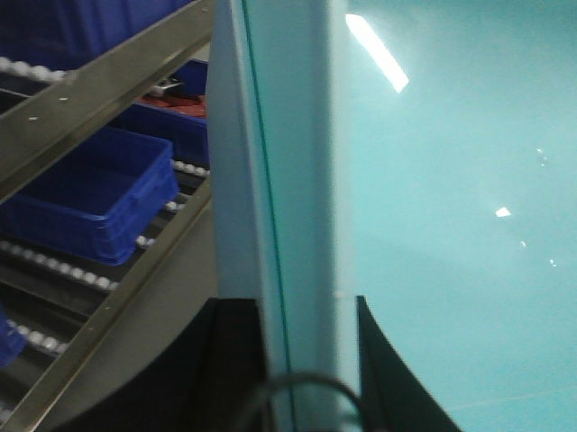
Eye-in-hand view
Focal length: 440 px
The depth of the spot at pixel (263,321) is 8.8 centimetres.
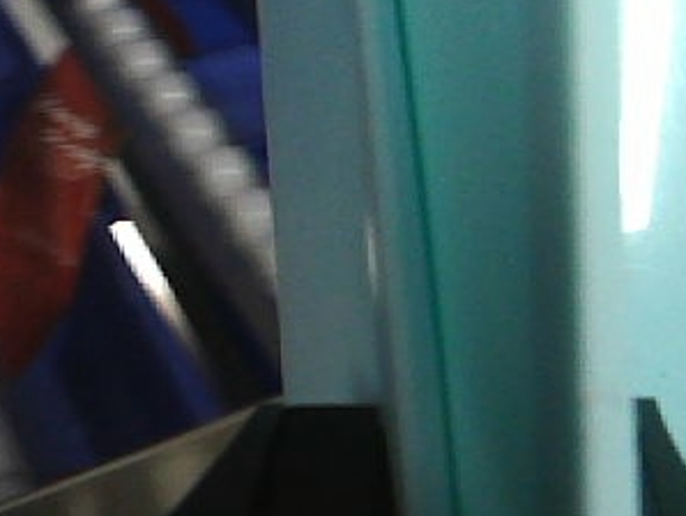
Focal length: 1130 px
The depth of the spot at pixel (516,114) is 8.5 centimetres.
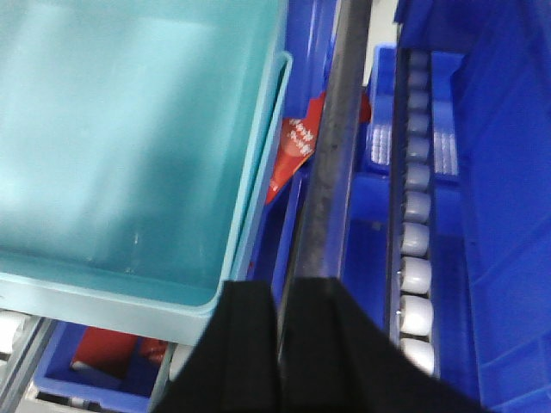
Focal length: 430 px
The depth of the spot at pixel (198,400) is 6.8 centimetres.
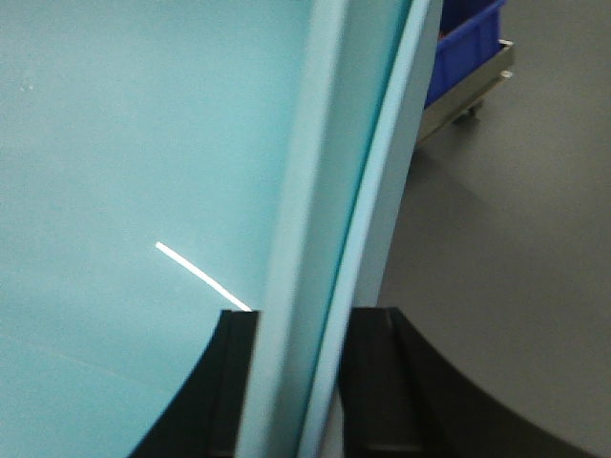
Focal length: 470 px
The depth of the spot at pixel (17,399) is 21.6 centimetres.
